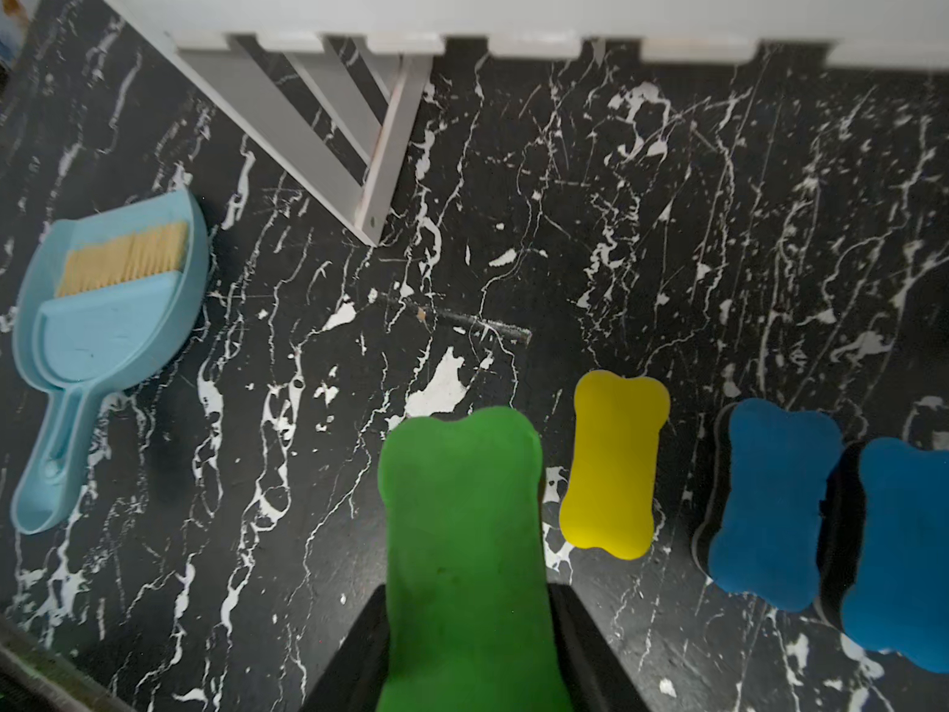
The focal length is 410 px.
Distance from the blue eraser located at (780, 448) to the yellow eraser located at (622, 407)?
I'd say 6.0 cm.
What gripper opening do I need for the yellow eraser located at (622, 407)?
Roughly 3.4 cm.
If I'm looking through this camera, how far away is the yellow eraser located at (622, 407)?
About 17.8 cm from the camera.
